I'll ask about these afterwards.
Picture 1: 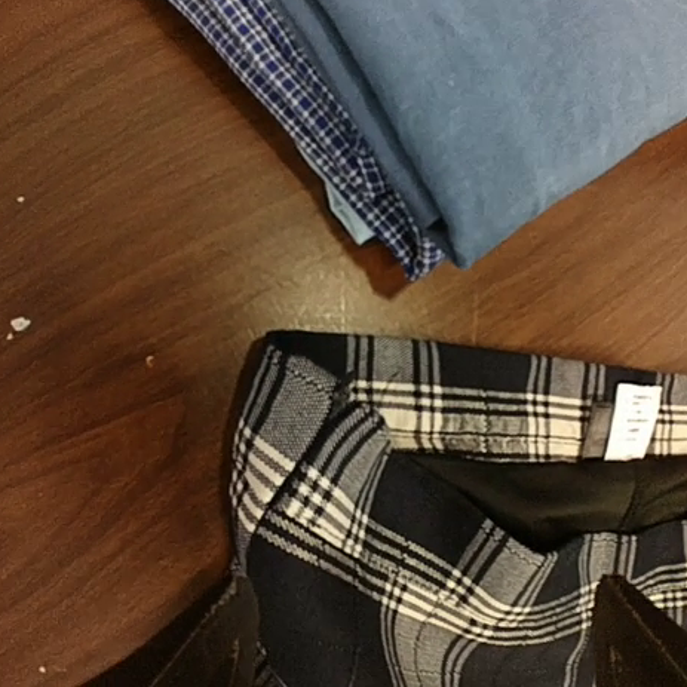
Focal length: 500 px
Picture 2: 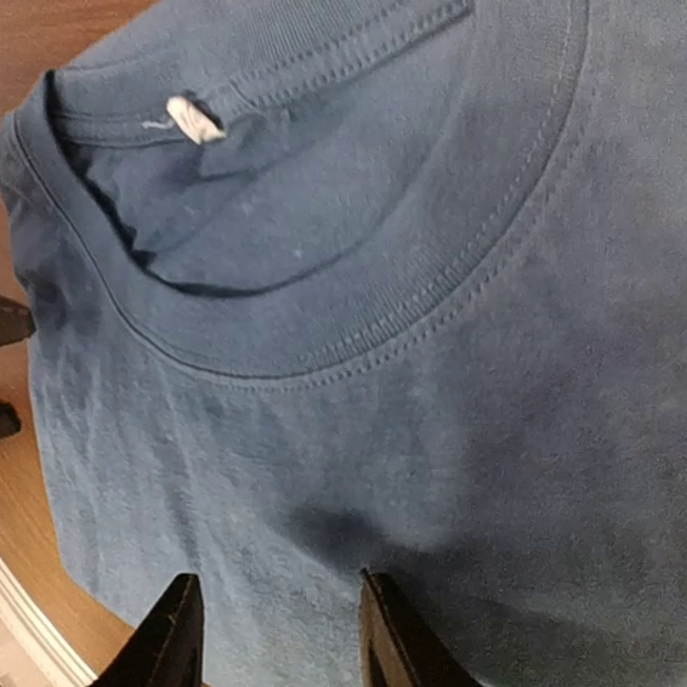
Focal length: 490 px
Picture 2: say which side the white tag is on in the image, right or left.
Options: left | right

left

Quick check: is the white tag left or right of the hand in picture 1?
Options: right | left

right

